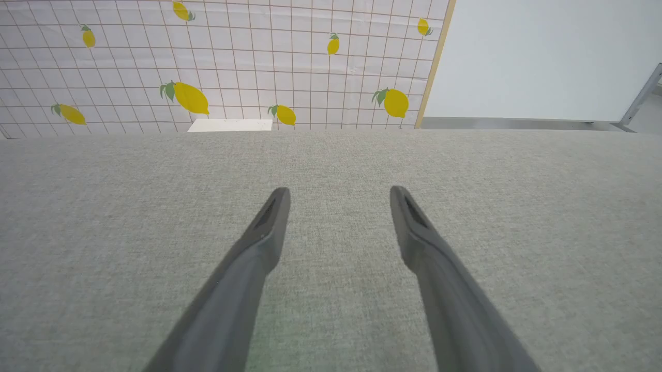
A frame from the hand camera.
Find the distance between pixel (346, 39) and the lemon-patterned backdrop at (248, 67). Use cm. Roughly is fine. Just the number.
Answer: 25
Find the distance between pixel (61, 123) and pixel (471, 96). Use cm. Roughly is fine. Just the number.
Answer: 128
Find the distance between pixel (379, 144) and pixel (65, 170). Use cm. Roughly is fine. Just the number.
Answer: 25
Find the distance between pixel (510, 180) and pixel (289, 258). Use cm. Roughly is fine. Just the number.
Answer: 18
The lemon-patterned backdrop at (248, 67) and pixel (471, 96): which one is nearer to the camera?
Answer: lemon-patterned backdrop at (248, 67)
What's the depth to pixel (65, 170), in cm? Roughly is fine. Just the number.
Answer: 18
